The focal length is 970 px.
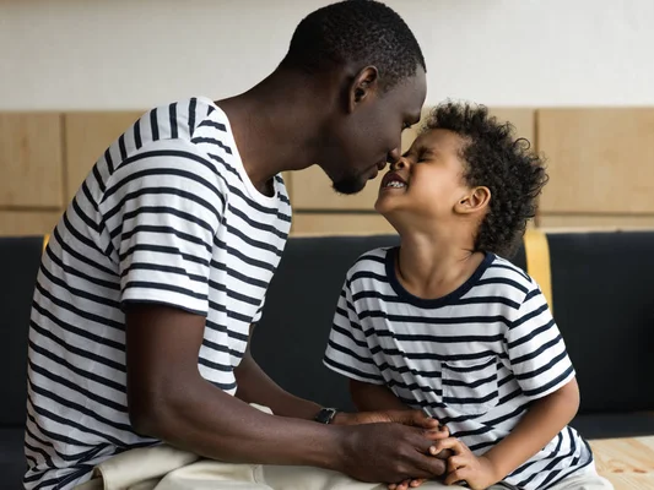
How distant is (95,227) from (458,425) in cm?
68

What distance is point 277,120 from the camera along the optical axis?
1.43 m

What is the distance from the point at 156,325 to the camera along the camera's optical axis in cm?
121

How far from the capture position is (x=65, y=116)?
3.79 meters

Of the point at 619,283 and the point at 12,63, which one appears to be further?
the point at 12,63

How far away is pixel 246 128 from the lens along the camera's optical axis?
1416 millimetres

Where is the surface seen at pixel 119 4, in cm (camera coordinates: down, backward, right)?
(-97, -391, -83)

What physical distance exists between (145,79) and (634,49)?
1930 millimetres

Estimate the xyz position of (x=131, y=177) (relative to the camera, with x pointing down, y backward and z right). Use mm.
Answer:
(-89, -1268, -255)

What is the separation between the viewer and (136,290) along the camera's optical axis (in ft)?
3.93

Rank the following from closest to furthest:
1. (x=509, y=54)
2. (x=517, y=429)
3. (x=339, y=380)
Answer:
(x=517, y=429), (x=339, y=380), (x=509, y=54)

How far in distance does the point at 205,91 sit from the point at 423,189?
243 cm

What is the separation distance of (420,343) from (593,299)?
1.03 metres

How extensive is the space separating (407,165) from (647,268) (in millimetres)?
1110

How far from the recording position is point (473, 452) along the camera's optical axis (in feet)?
5.18

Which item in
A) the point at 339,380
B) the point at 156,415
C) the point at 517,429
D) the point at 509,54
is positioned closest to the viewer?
the point at 156,415

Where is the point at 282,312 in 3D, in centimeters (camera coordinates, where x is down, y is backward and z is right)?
(17, -241, -11)

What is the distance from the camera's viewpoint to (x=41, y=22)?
3.97 metres

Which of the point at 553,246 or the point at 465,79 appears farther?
the point at 465,79

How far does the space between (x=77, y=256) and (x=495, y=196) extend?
0.72 m

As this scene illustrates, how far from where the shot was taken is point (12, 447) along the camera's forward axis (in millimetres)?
2267

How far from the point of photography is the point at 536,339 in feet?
5.03

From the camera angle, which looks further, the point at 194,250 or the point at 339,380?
the point at 339,380
